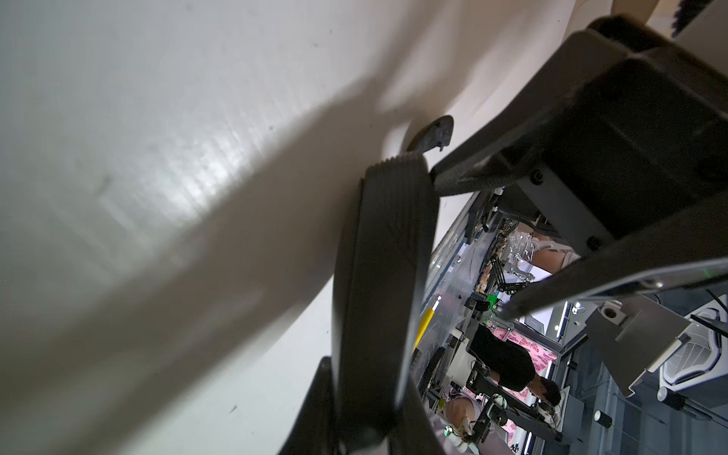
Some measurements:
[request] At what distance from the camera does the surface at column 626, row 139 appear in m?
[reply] approx. 0.109 meters
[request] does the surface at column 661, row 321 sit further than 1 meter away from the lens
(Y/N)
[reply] N
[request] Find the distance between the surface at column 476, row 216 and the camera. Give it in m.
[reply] approx. 0.329 meters
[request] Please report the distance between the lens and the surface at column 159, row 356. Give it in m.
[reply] approx. 0.070 meters
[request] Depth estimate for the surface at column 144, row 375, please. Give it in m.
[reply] approx. 0.068 meters
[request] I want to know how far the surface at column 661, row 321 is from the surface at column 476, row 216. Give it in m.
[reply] approx. 0.625 meters
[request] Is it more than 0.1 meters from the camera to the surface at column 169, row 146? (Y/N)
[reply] N
